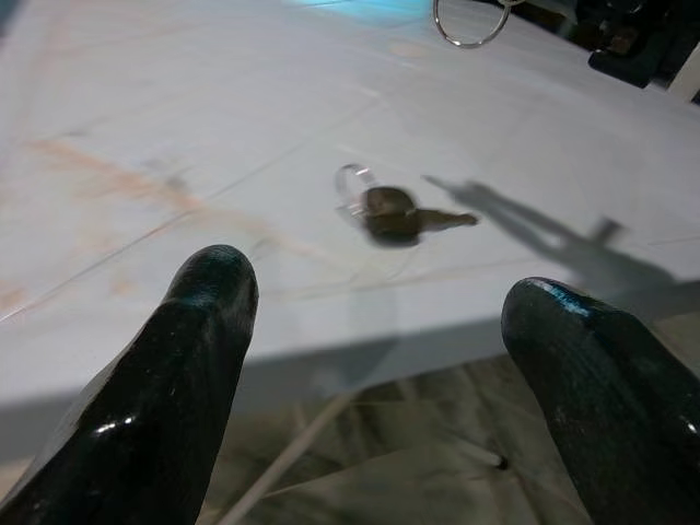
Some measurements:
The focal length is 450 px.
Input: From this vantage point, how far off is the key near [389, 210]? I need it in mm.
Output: 232 mm.
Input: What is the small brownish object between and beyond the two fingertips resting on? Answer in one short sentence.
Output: It is resting on the white tabletop.
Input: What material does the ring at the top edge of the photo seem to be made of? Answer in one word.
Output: Metal
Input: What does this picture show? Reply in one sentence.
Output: Two dark, glossy gripper fingers reach toward a small key-like object with a ring, lying on a scuffed white tabletop.
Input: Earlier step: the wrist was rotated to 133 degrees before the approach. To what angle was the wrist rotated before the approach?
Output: 133 degrees
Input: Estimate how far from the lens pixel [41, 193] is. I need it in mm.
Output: 244 mm.
